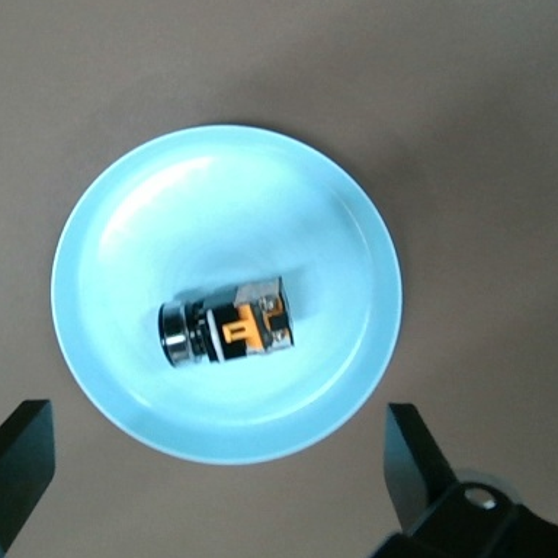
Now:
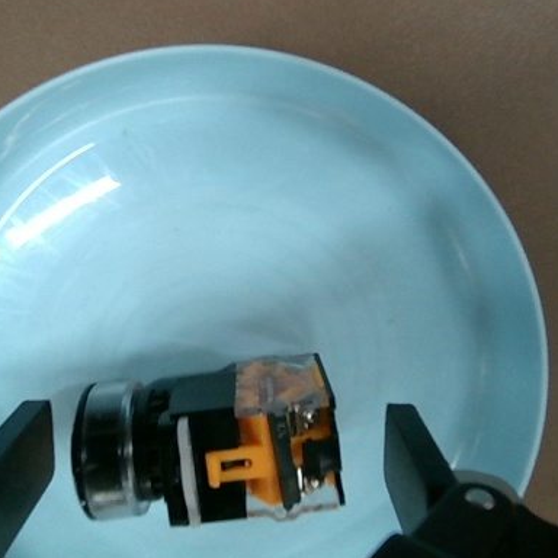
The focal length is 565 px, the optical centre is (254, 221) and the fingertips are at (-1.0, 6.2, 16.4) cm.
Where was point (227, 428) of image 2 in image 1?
[231, 312]
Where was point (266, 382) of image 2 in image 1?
[252, 292]
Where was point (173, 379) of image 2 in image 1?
[205, 296]
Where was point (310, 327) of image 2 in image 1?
[275, 263]
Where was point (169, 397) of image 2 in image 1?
[203, 303]
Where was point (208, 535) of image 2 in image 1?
[228, 366]
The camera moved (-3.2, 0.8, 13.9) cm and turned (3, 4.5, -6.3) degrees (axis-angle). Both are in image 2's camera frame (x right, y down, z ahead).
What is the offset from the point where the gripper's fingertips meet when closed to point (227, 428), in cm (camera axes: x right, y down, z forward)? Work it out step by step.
Same point in image 1: (231, 312)
Lens distortion: small
With the camera's turn undone = (231, 312) rotated by (-3, -4.5, 6.3) degrees = (174, 338)
Parallax in y = 338 - 428 = -90 px
Pixels from centre = 338 - 221 = 117 px
Depth = (focal length * move down - pixels from centre * move ahead) / parallax = (565 * 0.8 - 117 * 13.9) / (-90) = (452 - 1626.3) / (-90) = -1174.3 / (-90) = 13.0 cm
Right of the camera = (x - centre x) * depth / focal length = (227 - 254) * 13.0 / 565 = -0.6 cm
Down from the camera = (y - centre y) * depth / focal length = (428 - 221) * 13.0 / 565 = 4.8 cm
From the fingertips = (right, down, depth) - fingertips = (-0.6, 4.8, 13.0) - (-1.0, 6.2, 16.4) = (0.4, -1.4, -3.4) cm
Between the fingers? maybe
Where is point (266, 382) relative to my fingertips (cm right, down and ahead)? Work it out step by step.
Same point in image 1: (252, 292)
Lens distortion: small
With the camera's turn undone = (252, 292) rotated by (-3, -4.5, 6.3) degrees = (198, 319)
Parallax in x = 198 - 266 = -68 px
Pixels from centre = 198 - 254 = -56 px
Depth = (focal length * move right - pixels from centre * move ahead) / parallax = (565 * (-3.2) - (-56) * 13.9) / (-68) = (-1808 - (-778.4)) / (-68) = -1029.6 / (-68) = 15.1 cm
Right of the camera = (x - centre x) * depth / focal length = (266 - 254) * 15.1 / 565 = 0.3 cm
Down from the camera = (y - centre y) * depth / focal length = (382 - 221) * 15.1 / 565 = 4.3 cm
From the fingertips = (right, down, depth) - fingertips = (0.3, 4.3, 15.1) - (-1.0, 6.2, 16.4) = (1.3, -1.9, -1.3) cm
Between the fingers? no
